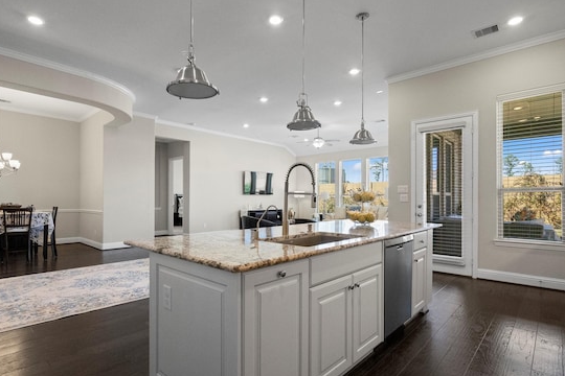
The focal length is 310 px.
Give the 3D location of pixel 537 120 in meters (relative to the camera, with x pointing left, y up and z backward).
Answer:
(-3.21, 0.85, -4.04)

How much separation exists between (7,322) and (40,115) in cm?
606

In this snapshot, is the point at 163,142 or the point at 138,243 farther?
the point at 163,142

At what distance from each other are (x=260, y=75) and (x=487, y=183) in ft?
11.9

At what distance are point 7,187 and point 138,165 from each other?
2.81 m

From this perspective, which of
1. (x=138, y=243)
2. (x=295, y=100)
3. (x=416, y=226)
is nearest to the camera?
(x=138, y=243)

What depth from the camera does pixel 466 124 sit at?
4.45 meters

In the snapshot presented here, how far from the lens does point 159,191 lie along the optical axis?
9.26m

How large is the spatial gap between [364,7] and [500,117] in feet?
8.21

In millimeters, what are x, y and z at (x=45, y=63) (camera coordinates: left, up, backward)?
(3302, 1735, -4199)

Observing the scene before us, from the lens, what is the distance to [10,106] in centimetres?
643

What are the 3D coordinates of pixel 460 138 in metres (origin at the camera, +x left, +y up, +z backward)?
(-2.54, 0.70, -4.52)

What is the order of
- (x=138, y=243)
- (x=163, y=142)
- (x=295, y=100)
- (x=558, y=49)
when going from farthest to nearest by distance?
(x=163, y=142)
(x=295, y=100)
(x=558, y=49)
(x=138, y=243)

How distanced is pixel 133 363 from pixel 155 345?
2.07ft

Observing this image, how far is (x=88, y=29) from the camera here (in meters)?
3.48

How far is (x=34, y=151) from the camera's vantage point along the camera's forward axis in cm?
688

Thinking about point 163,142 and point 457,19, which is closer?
point 457,19

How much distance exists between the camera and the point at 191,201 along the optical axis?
840 cm

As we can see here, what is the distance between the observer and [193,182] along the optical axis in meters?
8.48

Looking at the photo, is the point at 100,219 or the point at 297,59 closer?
the point at 297,59

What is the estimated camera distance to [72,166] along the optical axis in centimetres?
751

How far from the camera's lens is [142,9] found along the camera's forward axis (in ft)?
10.4

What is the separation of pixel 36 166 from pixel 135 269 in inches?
175
